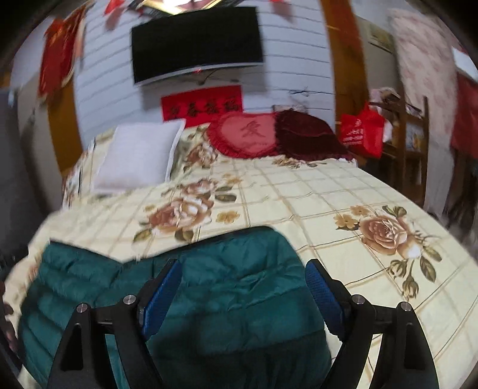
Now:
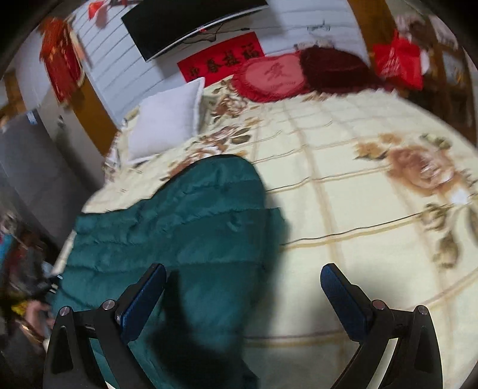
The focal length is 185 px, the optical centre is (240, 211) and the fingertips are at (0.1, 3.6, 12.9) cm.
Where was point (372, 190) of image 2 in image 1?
[354, 254]
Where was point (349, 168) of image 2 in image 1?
[335, 237]
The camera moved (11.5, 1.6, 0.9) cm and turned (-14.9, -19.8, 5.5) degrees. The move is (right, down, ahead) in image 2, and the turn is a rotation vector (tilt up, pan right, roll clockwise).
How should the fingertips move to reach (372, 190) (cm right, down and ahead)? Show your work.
In image 1: (354, 254)
Lens distortion: too large to triangulate
Estimated depth ≈ 17.8 cm
Right of the camera ≈ 15.6 cm
Down from the camera ≈ -2.5 cm
From the fingertips = (right, down, depth) - fingertips = (15.6, -2.5, 17.8) - (0.1, 3.6, 12.9) = (15.5, -6.1, 4.9) cm
Is that point where the fingertips would close? no
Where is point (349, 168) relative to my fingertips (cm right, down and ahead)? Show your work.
In image 1: (335, 237)
Lens distortion: large, but it mostly cancels out here
Without the rotation = (335, 237) rotated by (14.9, 19.8, -5.5) degrees = (439, 173)
Parallax in x = 439 - 349 = 90 px
Pixels from centre = 439 - 240 = 199 px
Depth = (focal length · move right - pixels from centre · move ahead) / parallax = (185 · 11.5 - 199 · 0.9) / 90 = (2127.5 - 179.1) / 90 = 1948.4 / 90 = 21.6 cm
Right of the camera ≈ 14.8 cm
Down from the camera ≈ -5.9 cm
From the fingertips = (right, down, depth) - fingertips = (14.8, -5.9, 21.6) - (0.1, 3.6, 12.9) = (14.7, -9.5, 8.7) cm
Is that point where the fingertips would close? no
